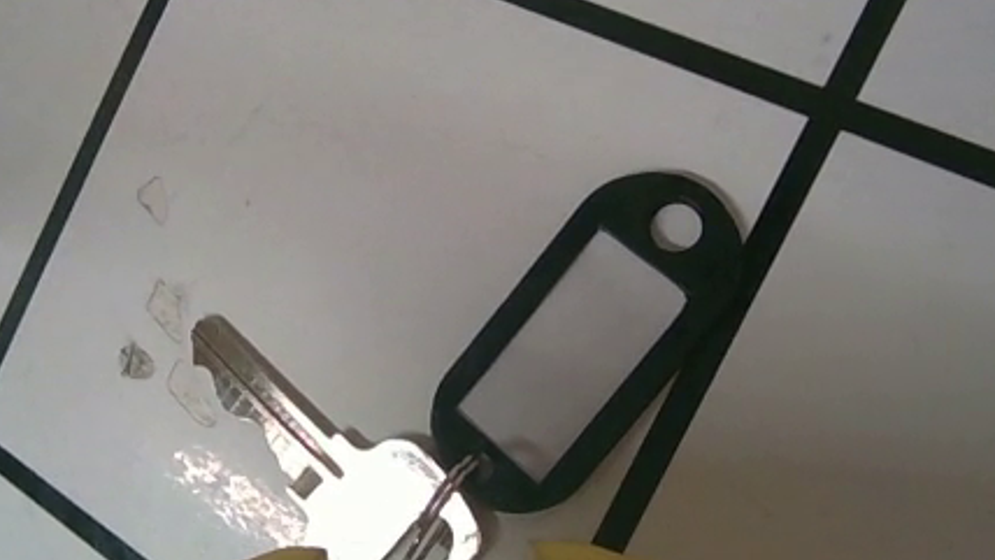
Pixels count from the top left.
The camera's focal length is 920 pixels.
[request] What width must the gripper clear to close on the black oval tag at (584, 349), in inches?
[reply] It measures about 0.9 inches.
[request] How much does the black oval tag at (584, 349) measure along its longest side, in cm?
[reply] I'd guess 4.9 centimeters.
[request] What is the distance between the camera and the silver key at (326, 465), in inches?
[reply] Somewhere near 5.1 inches.
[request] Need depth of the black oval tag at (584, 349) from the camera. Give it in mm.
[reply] Estimated at 117 millimeters.
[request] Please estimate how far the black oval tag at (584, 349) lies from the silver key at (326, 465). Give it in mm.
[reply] Roughly 40 millimeters.
